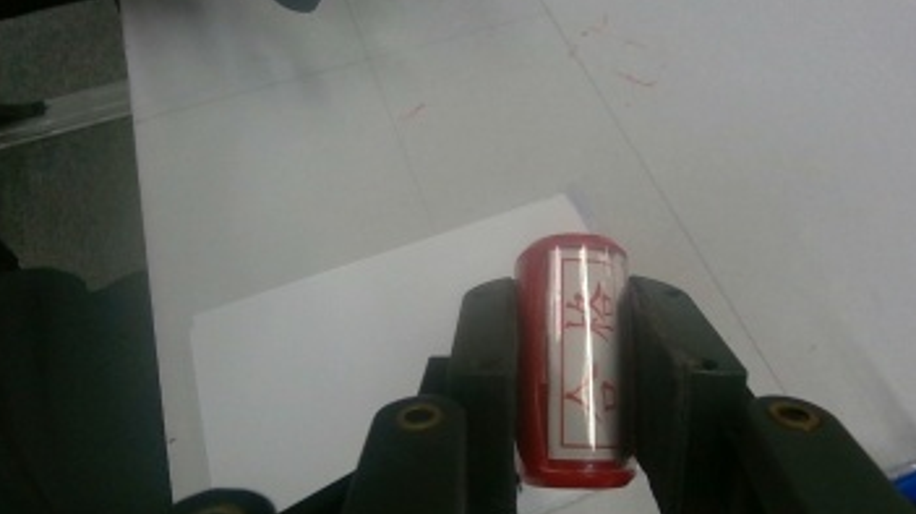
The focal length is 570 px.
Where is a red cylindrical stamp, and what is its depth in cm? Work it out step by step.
Pixel: (570, 272)
Edge pixels: (567, 235), (576, 485)
Size in pixels = √((576 − 567)² + (485 − 235)²) = 250 px
True size ≈ 4.1 cm
Depth = focal length × true size ÷ size in pixels = 570 × 4.1 ÷ 250 = 9.3 cm
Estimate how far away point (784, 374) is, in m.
0.196
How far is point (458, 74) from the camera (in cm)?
26.1
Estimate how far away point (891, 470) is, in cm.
18.2
